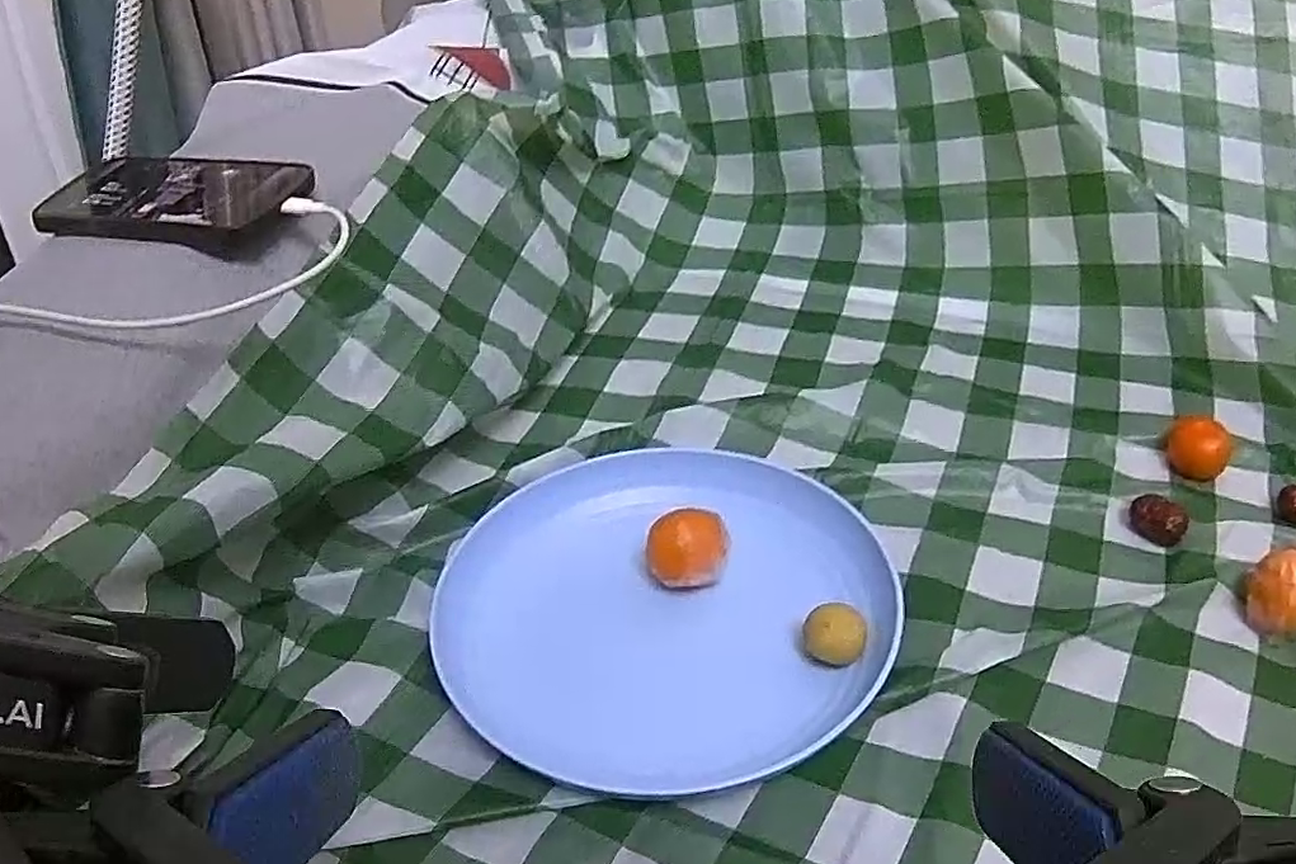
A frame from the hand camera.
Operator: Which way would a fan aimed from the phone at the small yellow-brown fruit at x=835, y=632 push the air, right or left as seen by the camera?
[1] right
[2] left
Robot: 1
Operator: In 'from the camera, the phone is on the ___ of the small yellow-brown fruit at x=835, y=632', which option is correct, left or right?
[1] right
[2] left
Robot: 2
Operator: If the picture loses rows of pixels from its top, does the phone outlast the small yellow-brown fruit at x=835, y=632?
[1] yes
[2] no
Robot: 2
